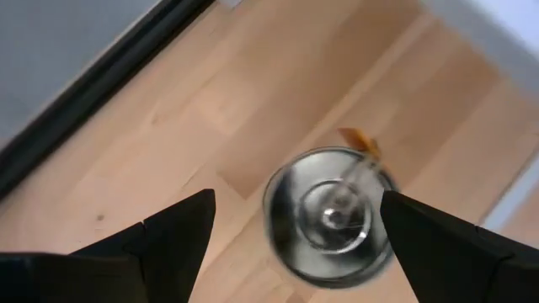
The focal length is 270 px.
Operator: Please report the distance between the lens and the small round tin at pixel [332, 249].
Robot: 23.3cm
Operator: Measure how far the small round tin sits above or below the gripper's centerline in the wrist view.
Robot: down by 10.1cm
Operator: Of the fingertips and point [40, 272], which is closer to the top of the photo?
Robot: the fingertips
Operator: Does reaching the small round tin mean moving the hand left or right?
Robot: right
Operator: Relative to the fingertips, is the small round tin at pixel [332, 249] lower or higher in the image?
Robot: lower
